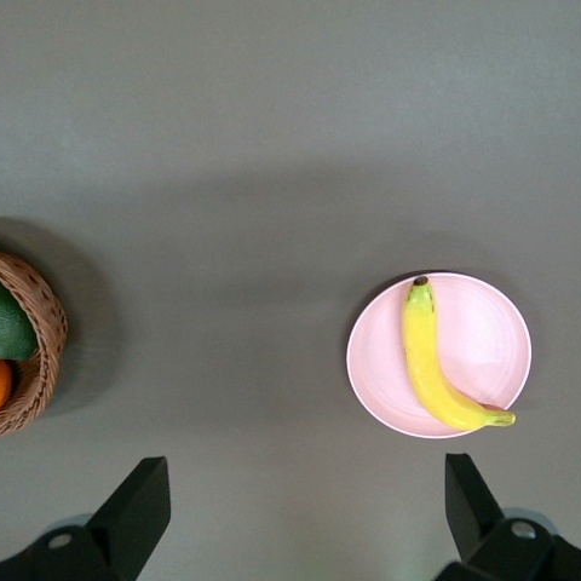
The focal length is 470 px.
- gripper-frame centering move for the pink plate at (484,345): Right by 0.178 meters / down by 0.041 meters
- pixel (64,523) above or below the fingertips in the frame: Below
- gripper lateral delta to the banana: Right by 0.135 meters
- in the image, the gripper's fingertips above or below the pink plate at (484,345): Below
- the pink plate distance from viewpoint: 0.524 meters
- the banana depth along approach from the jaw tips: 0.346 meters
